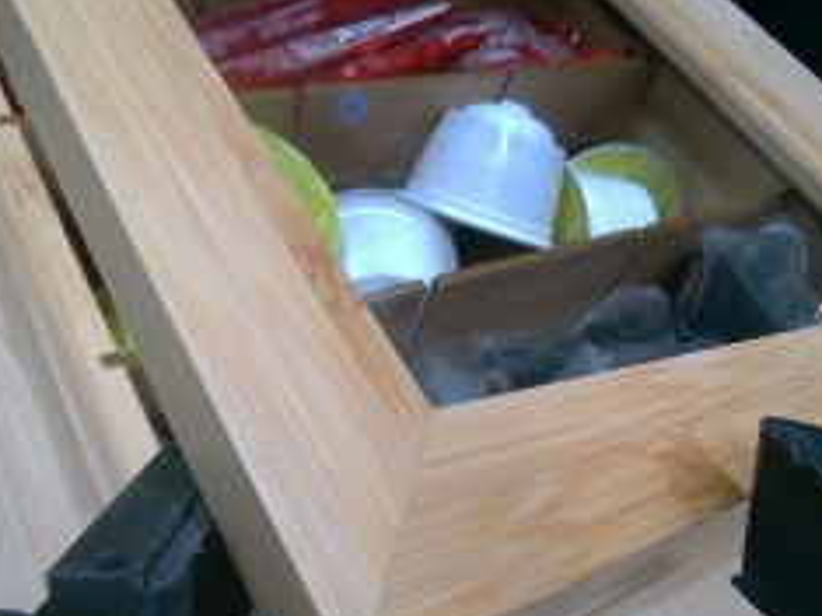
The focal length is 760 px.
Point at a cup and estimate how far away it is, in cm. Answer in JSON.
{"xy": [484, 176], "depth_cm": 21.0}
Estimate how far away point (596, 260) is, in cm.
20.1
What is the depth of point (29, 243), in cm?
14.7
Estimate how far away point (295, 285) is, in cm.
9.3
